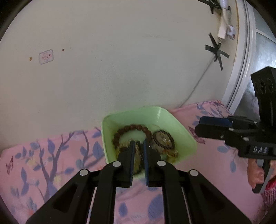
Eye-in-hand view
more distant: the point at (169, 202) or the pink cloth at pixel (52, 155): the pink cloth at pixel (52, 155)
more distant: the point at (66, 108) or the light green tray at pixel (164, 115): the light green tray at pixel (164, 115)
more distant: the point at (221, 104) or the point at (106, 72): the point at (221, 104)
